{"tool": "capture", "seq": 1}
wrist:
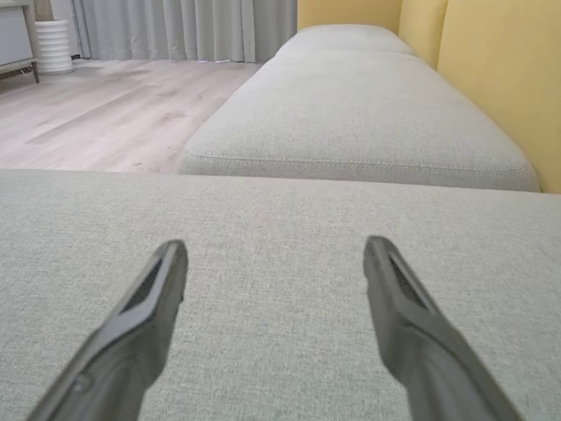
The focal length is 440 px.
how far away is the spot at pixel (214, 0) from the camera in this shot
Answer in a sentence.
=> The spot at pixel (214, 0) is at a depth of 347 centimetres.
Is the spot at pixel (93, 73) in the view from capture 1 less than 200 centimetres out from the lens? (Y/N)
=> N
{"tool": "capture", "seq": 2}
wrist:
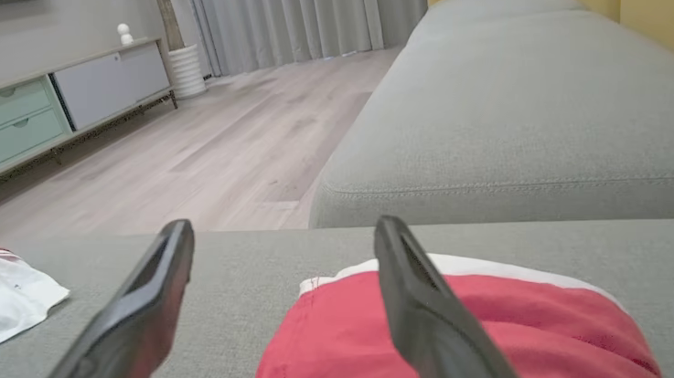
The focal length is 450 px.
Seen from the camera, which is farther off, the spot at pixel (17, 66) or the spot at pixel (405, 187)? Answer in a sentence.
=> Looking at the spot at pixel (17, 66) and the spot at pixel (405, 187), the one further back is the spot at pixel (17, 66).
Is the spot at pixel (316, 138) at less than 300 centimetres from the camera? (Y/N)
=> Y
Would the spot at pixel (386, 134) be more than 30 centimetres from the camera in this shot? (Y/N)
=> Y
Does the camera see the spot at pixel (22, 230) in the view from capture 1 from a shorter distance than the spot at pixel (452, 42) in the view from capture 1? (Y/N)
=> Y
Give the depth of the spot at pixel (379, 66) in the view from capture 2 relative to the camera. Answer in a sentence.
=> The picture puts the spot at pixel (379, 66) in the view from capture 2 at a depth of 295 centimetres.
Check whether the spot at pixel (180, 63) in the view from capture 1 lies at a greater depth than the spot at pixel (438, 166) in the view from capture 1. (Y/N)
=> Y
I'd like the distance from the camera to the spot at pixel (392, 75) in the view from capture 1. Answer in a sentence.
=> From the lens, the spot at pixel (392, 75) in the view from capture 1 is about 112 centimetres away.
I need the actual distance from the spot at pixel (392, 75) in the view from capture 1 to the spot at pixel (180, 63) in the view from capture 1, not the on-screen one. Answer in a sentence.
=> From the spot at pixel (392, 75) in the view from capture 1 to the spot at pixel (180, 63) in the view from capture 1 it is 275 centimetres.
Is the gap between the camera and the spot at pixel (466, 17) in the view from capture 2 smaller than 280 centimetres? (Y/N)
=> Y
